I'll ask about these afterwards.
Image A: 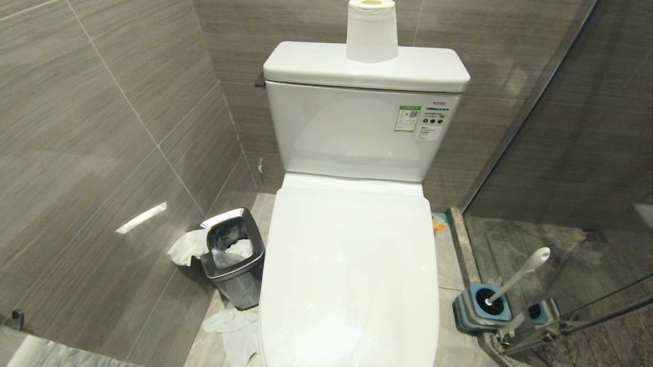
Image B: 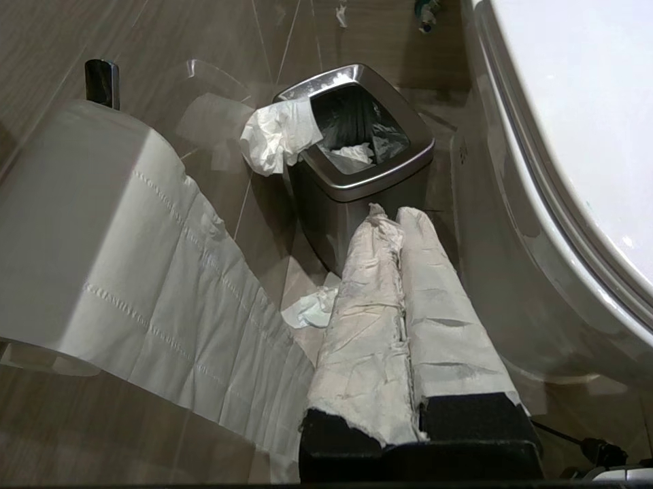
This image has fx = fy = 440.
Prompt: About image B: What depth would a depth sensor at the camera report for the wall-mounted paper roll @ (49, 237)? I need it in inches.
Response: 6.4 in

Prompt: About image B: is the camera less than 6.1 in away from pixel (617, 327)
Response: no

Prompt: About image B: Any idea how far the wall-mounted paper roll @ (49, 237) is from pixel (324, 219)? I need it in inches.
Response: 20.0 in

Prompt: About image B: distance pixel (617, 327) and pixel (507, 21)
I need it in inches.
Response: 13.2 in

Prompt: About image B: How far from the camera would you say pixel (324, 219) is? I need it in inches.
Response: 26.0 in

